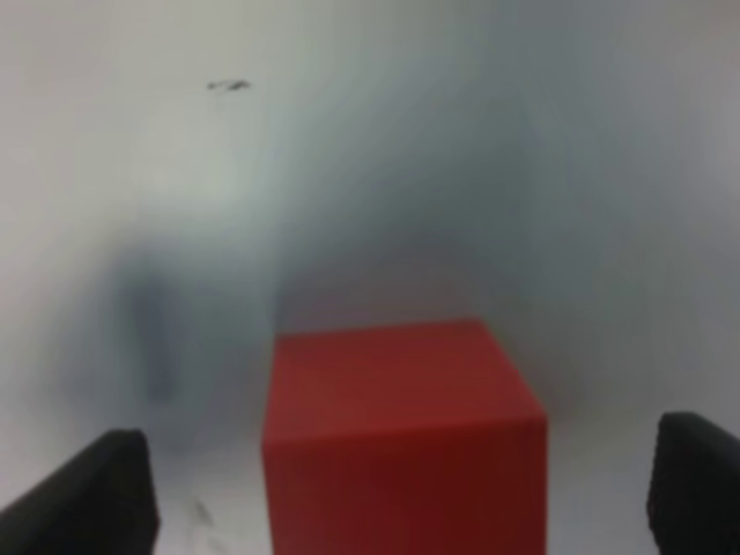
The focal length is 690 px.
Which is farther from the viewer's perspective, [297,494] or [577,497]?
[577,497]

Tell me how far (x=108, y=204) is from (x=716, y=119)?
0.340 ft

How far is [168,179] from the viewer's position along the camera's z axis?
117mm

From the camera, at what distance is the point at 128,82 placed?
11.1 centimetres

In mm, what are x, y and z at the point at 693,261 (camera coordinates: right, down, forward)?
(58, -4, 125)

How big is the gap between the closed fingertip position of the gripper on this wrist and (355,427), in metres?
0.027

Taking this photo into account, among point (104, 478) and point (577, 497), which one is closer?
point (104, 478)

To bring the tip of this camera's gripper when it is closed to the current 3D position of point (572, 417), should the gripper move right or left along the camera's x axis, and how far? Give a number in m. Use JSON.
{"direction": "right", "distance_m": 0.034}

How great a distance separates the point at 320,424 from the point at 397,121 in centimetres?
5.1

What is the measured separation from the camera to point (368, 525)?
0.097m

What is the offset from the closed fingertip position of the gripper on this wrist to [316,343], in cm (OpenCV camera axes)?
(-1.4, -2.0, 0.3)

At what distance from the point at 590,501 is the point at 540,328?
0.119 feet

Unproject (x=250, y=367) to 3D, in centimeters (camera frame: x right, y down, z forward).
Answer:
(-2.1, 1.5, 12.6)

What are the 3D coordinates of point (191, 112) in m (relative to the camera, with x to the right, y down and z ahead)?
(-0.029, -0.028, 0.114)

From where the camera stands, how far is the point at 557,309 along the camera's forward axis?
12.5 cm

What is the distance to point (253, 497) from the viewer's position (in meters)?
0.132

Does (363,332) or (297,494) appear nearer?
(297,494)

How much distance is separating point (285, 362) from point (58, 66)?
0.059 metres

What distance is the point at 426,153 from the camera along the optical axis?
118 mm

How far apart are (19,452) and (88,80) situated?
0.067 m

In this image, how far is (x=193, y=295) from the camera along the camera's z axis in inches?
4.79

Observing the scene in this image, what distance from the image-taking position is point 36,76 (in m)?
0.111

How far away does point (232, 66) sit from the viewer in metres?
0.112

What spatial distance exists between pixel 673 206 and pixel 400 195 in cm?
4.8
